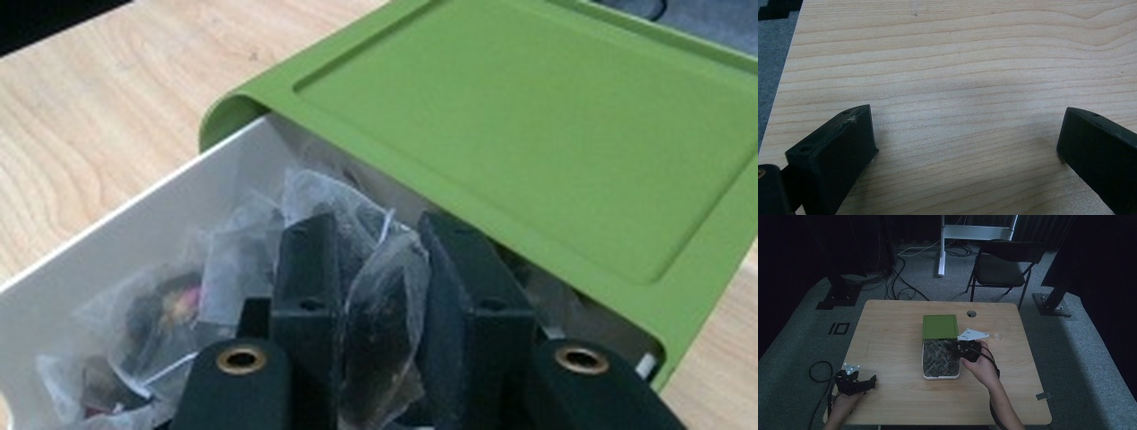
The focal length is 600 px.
How far do you reckon point x=499, y=184 is from the green lid at pixel x=560, y=117 (centimetres)? A rough figure will do. Just the number. -> 4
quick check: the green lid at pixel x=560, y=117 or point x=709, y=17 closer to cam? -> green lid at pixel x=560, y=117
How far off is point x=695, y=26 from whoever took this picture (centimetres)? A rough figure will do. Just the number. -> 165
Between point x=134, y=70 and point x=437, y=43, which is further from where the shot was taken? -> point x=134, y=70
